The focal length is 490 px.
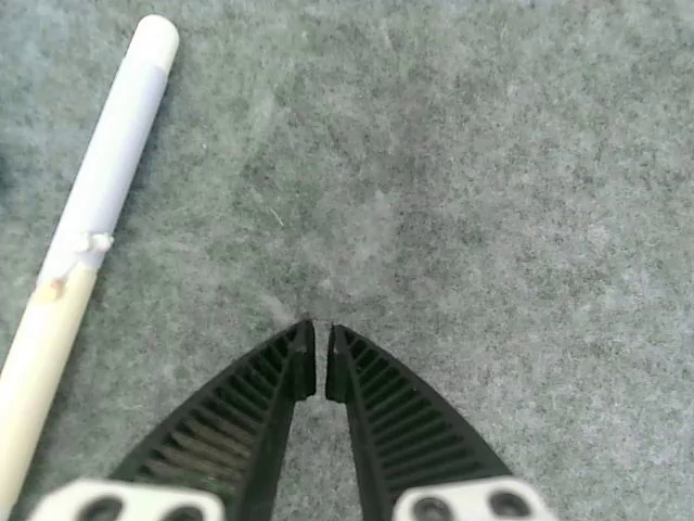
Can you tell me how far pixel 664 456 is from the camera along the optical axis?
6.94 inches

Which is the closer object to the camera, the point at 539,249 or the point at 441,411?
the point at 441,411

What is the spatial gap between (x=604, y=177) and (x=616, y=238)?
2.3 centimetres

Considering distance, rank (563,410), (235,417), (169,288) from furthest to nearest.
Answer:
(563,410) → (169,288) → (235,417)

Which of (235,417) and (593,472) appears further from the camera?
(593,472)

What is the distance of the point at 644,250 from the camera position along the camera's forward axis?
0.184 m

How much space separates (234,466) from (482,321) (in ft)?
0.332

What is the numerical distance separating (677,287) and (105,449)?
0.200 m

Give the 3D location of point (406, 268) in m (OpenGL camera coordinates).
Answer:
(0.015, -0.002, -0.155)

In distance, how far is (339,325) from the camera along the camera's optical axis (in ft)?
0.438

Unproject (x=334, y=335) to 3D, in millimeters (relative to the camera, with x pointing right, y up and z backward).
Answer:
(-6, -20, -128)

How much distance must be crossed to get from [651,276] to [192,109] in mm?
171

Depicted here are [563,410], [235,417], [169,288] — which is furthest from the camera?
[563,410]

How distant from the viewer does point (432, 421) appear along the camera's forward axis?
9.5 cm

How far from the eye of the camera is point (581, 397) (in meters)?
0.169

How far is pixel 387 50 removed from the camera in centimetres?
16.2

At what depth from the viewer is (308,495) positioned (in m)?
0.139

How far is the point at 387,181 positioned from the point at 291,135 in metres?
0.034

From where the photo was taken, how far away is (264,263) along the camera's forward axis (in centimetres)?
14.2

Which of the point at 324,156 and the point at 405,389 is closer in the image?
the point at 405,389

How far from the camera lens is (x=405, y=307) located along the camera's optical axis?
15.4cm

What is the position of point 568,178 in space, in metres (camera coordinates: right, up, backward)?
(0.077, 0.030, -0.178)

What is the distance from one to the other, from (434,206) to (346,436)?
0.077 metres
